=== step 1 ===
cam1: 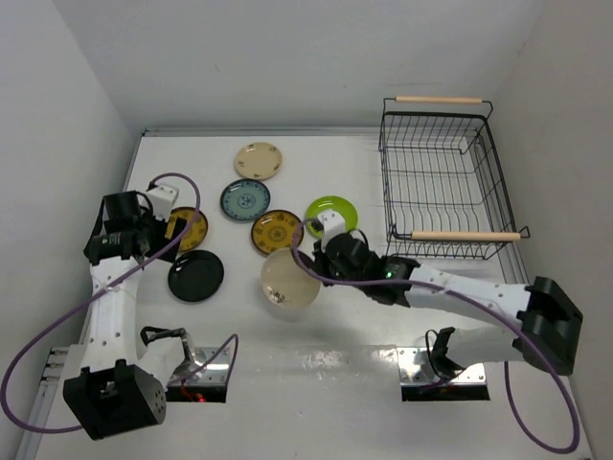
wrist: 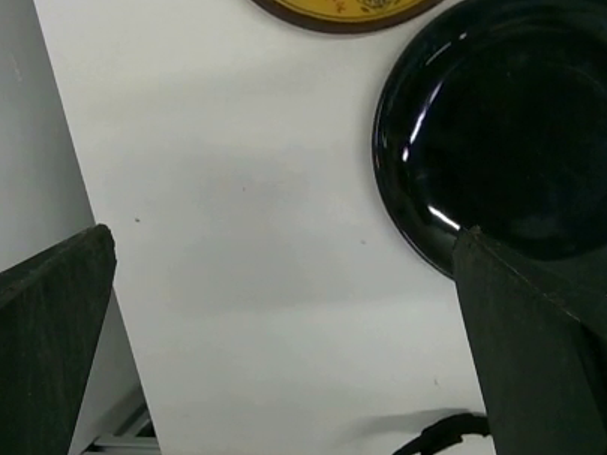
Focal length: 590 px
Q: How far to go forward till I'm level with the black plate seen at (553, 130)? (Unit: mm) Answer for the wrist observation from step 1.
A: About 104 millimeters.
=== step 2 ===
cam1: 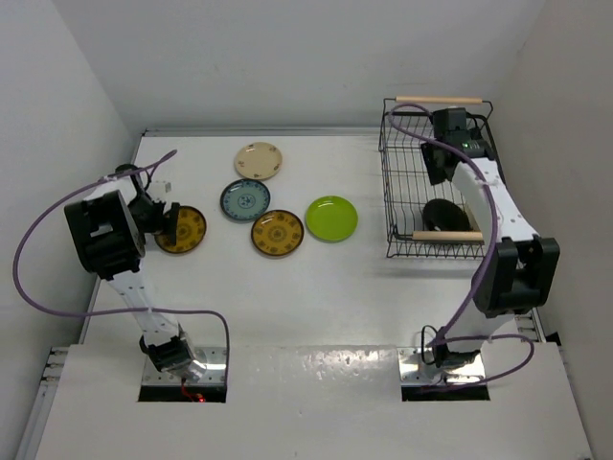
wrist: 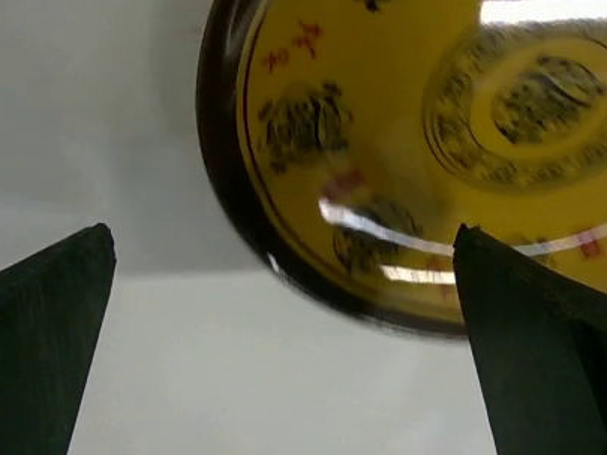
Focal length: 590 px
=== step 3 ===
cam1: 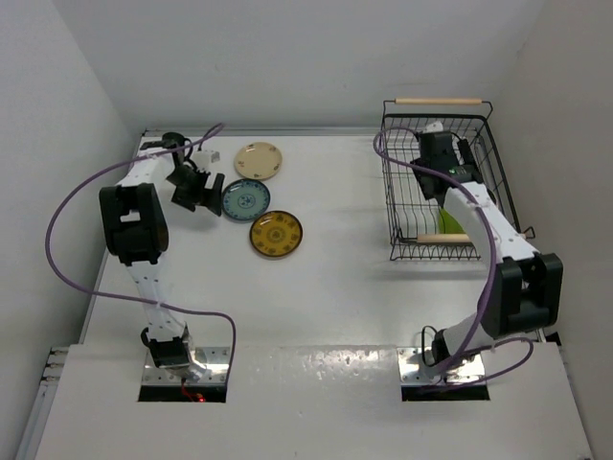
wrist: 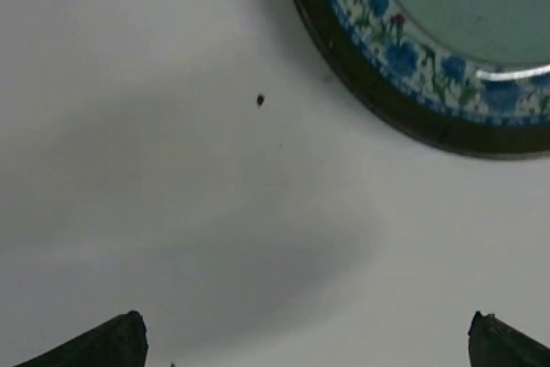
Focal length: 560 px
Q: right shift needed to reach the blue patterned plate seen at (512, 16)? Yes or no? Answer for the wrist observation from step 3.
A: Yes.
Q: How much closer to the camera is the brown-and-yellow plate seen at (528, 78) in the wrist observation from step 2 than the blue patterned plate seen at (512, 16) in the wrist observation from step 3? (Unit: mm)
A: 28 millimeters.
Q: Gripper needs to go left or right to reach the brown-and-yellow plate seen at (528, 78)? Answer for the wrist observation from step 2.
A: Right.
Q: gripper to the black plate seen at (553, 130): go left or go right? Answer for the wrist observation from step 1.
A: Right.
